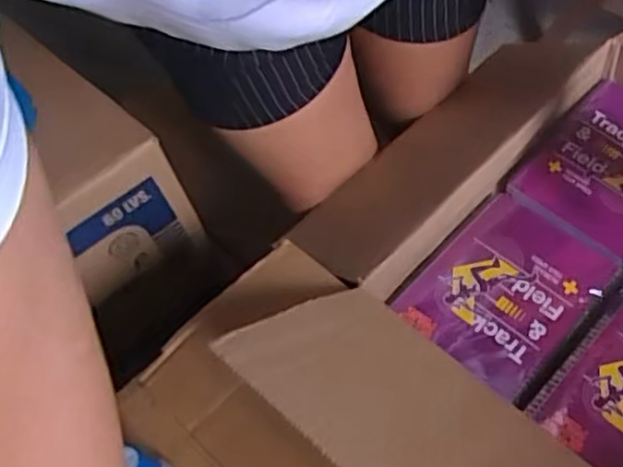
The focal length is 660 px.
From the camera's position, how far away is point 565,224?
0.655 metres

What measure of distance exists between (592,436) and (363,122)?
413mm

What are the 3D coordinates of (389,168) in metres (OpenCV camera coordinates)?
(0.098, -0.076, 0.787)

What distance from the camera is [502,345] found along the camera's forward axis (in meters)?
0.593

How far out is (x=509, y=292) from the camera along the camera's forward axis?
61.8 cm

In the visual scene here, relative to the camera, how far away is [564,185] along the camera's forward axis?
671mm

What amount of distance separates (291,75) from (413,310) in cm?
24.8

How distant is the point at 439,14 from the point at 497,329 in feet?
1.054

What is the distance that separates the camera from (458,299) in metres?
0.624

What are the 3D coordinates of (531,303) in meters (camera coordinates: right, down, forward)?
(0.214, 0.068, 0.608)

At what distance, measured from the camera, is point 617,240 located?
0.624 meters

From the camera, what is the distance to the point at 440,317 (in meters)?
0.618

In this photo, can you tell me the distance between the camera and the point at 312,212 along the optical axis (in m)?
0.735

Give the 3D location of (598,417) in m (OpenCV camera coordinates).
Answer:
(0.251, 0.162, 0.533)

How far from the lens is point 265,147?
678mm
